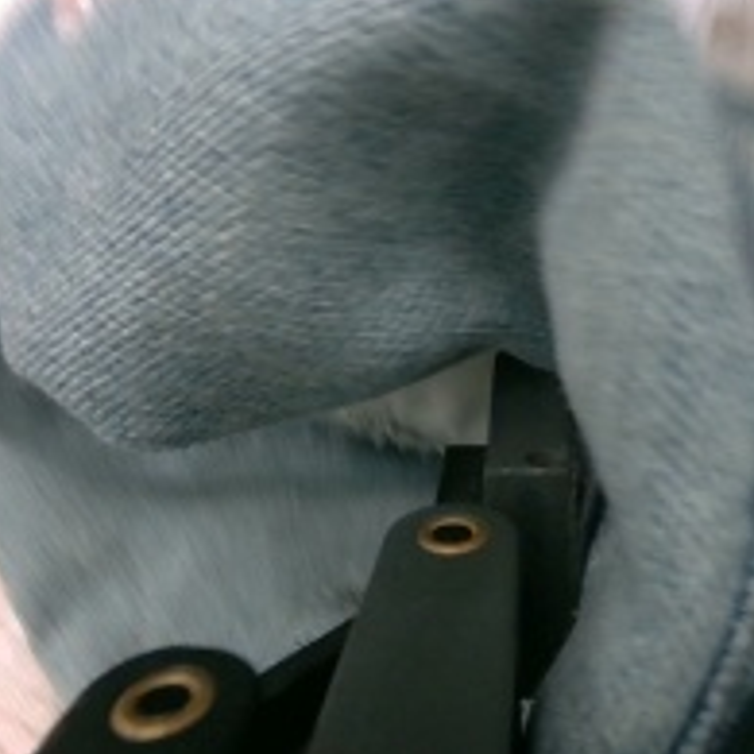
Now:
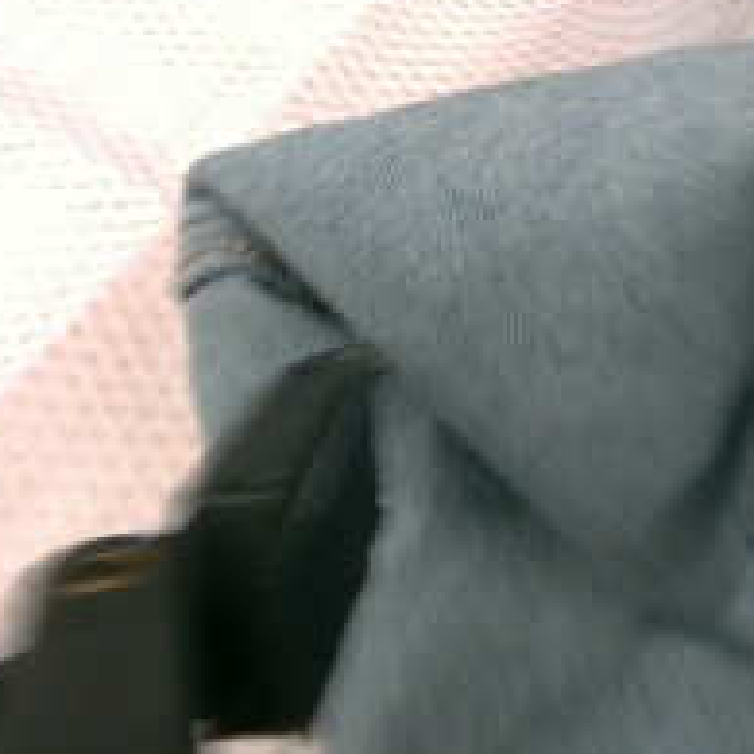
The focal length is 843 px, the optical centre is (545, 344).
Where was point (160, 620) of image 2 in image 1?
on the gripper
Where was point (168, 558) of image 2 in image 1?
on the gripper
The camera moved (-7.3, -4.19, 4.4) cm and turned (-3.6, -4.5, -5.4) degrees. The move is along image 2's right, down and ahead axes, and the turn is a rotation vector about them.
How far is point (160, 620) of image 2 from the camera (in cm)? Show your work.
Match in image 1: it moves with the camera, so can't triangulate
Depth ≈ 6.0 cm
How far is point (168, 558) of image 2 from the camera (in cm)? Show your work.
Match in image 1: it moves with the camera, so can't triangulate
Depth ≈ 6.6 cm
